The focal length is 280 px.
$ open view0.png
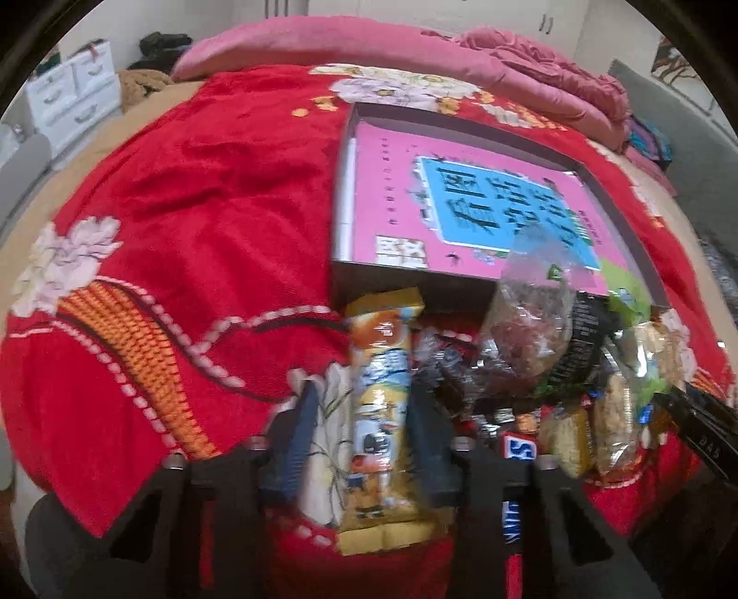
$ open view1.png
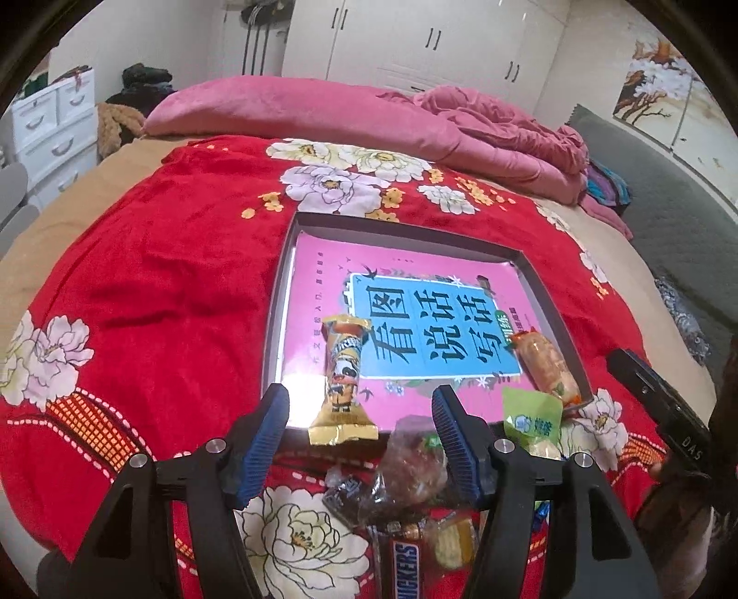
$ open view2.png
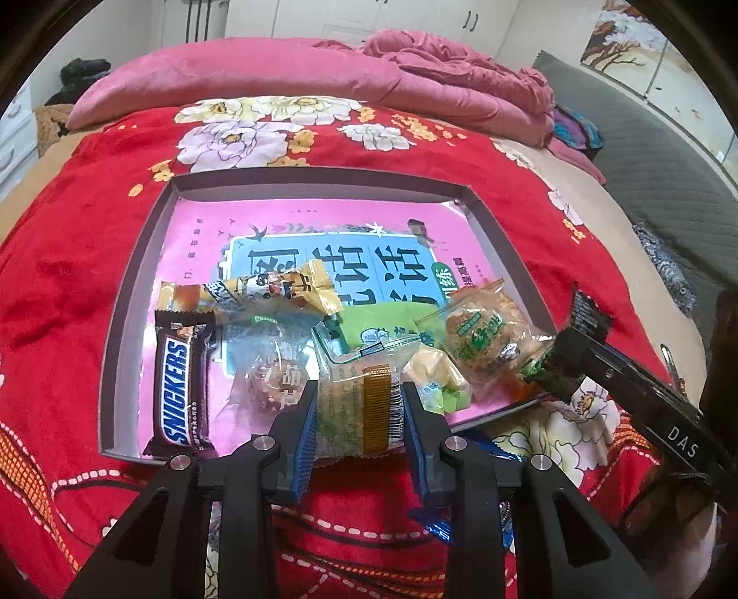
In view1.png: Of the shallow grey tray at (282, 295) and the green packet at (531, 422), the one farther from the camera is the shallow grey tray.
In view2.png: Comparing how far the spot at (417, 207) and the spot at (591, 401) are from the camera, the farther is the spot at (417, 207).
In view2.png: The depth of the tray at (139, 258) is 15 cm.
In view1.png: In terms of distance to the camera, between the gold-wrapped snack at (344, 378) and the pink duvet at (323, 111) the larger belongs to the pink duvet.
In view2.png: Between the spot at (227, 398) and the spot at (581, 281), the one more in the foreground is the spot at (227, 398).
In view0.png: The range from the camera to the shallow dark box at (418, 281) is 13 cm.
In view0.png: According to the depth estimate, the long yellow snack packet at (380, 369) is 11 cm from the camera.
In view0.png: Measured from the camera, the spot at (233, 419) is 10 cm away.
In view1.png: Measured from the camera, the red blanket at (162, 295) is 21 cm away.
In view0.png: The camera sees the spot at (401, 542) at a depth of 8 cm.
